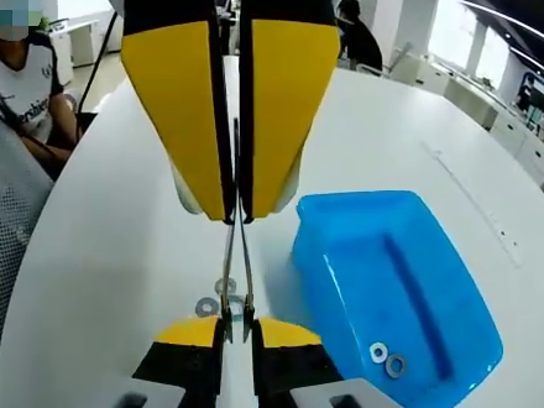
Question: Say the depth of the spot at (x=25, y=167).
Answer: About 6.9 in

Question: Distance from camera: which is greater, the spot at (x=173, y=203) or the spot at (x=72, y=310)?
Answer: The spot at (x=173, y=203)

Question: What is the distance between the camera and the spot at (x=406, y=215)?
Answer: About 8.6 in

Question: At what distance from the camera does the spot at (x=216, y=256) appear?
Answer: About 7.7 in

Question: What's the distance to the spot at (x=252, y=392) from the camera position?
Answer: About 5.0 in

Question: What's the camera depth reading for the spot at (x=38, y=251)?
Answer: About 6.1 in

Question: Distance from the spot at (x=252, y=392) to the spot at (x=25, y=167)?
Answer: About 11.4 in

